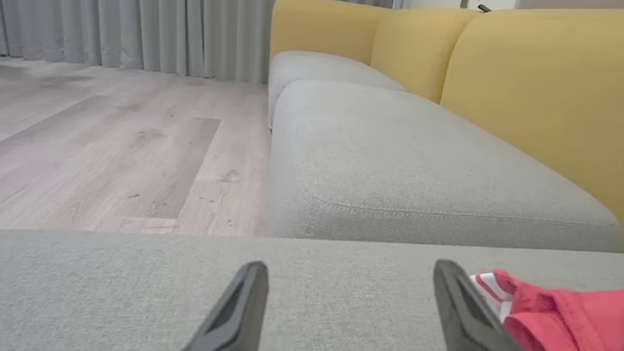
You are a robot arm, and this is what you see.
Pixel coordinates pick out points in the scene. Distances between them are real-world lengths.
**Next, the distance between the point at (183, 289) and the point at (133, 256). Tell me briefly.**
Straight line: 0.07 m.

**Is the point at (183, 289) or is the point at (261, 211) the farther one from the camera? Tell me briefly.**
Farther: the point at (261, 211)

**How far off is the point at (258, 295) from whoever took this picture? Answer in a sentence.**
The camera is 0.09 m from the point at (258, 295).

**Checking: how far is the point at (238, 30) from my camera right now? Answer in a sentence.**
The camera is 3.44 m from the point at (238, 30).

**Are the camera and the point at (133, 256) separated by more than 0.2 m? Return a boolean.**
true

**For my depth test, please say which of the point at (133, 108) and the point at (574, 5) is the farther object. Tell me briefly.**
Looks like the point at (133, 108).

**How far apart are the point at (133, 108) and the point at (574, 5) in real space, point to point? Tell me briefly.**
Somewhere around 2.01 m.

